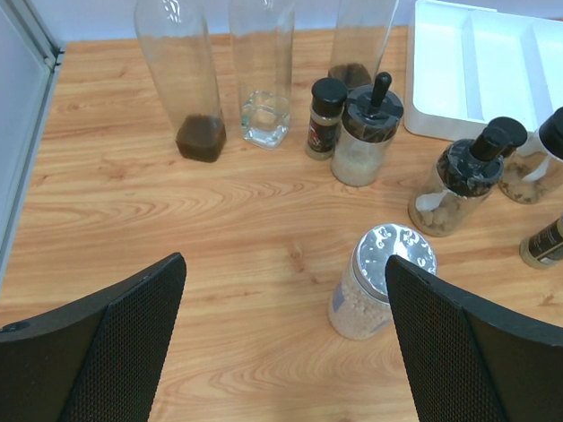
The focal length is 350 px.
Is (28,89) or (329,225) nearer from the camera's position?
(329,225)

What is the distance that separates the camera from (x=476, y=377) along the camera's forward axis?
0.077 metres

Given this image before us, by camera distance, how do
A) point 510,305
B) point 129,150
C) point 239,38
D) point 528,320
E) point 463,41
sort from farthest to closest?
point 463,41 > point 129,150 > point 510,305 > point 239,38 > point 528,320

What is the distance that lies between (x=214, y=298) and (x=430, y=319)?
303mm

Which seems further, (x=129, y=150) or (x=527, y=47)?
(x=527, y=47)

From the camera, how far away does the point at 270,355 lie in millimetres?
348

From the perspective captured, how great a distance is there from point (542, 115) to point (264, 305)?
481 millimetres

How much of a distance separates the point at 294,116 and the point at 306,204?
0.488 ft

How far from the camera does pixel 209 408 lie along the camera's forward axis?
324 millimetres

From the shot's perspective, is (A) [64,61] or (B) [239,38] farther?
(A) [64,61]

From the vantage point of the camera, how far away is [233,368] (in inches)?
13.42

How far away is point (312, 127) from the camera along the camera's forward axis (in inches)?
16.87

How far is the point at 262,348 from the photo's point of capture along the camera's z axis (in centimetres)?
35.1

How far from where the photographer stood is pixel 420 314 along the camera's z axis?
10.9cm

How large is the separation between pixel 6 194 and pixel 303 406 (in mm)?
471

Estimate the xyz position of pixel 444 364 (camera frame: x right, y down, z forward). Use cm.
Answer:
(4.4, 4.2, 9.3)

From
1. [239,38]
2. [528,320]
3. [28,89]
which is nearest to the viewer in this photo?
[528,320]

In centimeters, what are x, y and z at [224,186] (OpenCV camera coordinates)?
(-7.2, -3.0, 44.5)

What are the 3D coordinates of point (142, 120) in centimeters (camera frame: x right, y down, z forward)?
(-19.7, -12.8, 49.7)

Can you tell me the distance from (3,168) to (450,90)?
25.72 inches

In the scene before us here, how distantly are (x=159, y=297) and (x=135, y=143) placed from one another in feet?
1.339

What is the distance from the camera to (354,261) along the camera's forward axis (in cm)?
24.7

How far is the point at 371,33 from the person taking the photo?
1.348ft
